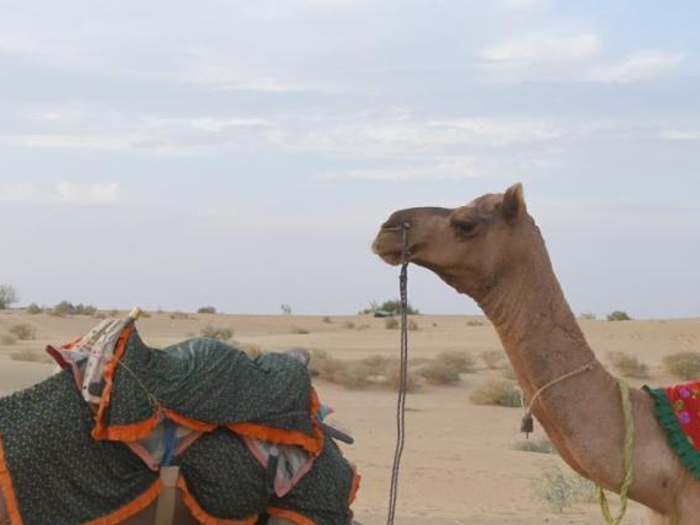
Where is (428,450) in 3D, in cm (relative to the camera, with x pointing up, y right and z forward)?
(-233, 97, 1718)

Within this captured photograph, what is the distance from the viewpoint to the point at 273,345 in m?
36.7

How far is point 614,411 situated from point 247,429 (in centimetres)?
225

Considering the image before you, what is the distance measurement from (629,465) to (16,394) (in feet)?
11.0

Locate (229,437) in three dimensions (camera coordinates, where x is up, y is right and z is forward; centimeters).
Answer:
(-96, -66, 763)

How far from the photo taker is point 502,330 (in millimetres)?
6236

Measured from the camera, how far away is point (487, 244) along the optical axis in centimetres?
606

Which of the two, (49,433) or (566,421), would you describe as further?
(49,433)

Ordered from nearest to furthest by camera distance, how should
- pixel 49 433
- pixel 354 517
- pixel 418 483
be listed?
pixel 49 433, pixel 354 517, pixel 418 483

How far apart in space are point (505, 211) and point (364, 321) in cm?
4996

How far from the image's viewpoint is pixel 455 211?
19.8 ft

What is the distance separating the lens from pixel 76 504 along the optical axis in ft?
24.0

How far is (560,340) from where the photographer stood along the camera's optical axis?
6195 millimetres

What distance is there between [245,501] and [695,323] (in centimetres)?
3894

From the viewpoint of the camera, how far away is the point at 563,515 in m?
11.1

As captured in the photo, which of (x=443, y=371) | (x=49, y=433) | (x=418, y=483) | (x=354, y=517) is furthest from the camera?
(x=443, y=371)

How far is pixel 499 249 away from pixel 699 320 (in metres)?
40.9

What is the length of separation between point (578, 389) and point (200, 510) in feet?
7.97

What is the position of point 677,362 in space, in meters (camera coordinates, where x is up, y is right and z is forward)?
(-2.12, 6.91, 29.39)

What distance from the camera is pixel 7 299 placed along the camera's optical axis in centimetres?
5771

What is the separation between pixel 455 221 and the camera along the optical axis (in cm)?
598

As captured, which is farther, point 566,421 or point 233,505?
point 233,505

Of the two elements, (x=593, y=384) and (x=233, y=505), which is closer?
(x=593, y=384)
